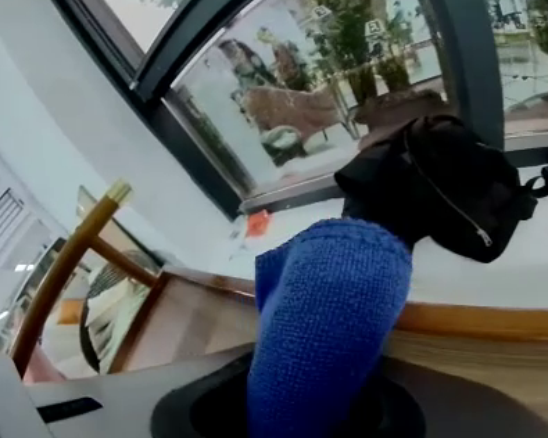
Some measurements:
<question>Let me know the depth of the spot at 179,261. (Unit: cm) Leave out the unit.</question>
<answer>80.9</answer>
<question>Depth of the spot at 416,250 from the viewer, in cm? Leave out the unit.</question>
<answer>36.2</answer>
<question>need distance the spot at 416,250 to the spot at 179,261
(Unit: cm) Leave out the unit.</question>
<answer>81.4</answer>
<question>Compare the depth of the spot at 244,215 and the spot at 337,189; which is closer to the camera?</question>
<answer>spot at 337,189</answer>
